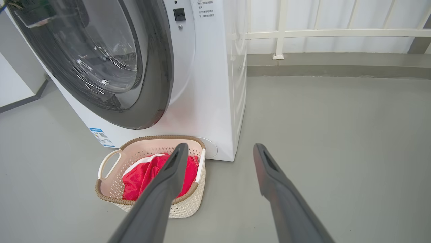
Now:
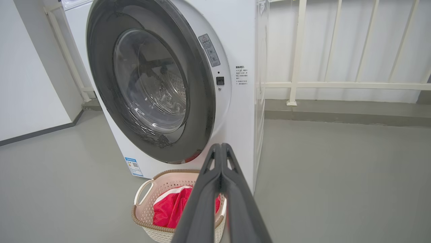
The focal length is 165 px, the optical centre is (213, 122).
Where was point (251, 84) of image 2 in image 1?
[219, 15]
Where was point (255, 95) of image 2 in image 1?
[226, 31]
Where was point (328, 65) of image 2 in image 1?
[320, 9]
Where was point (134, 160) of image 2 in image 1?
[100, 130]
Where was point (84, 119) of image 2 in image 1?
[49, 91]
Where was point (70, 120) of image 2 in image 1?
[33, 93]
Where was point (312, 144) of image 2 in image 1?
[299, 100]
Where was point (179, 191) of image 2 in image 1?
[150, 160]
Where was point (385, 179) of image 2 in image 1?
[372, 131]
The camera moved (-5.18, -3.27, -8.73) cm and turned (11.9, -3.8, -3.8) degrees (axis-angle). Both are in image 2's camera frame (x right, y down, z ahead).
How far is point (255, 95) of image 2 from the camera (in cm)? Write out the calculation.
Match in image 1: (226, 31)
Lens distortion: small
Corrected for the turn = (226, 31) rotated by (-11.9, 3.8, 3.8) degrees = (240, 72)
Disparity in y = 72 − 95 = -23 px
Pixels from centre = 72 − 122 = -50 px
Depth = (focal length × move down − pixels from centre × move ahead) ÷ disparity = (165 × (-3.27) − (-50) × (-8.73)) ÷ (-23) = (-539.55 − 436.5) ÷ (-23) = -976.05 ÷ (-23) = 42.4 cm
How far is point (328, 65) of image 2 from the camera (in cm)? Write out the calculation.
Match in image 1: (320, 9)
Lens distortion: too large to triangulate
Depth by eye ≈ 108.6 cm
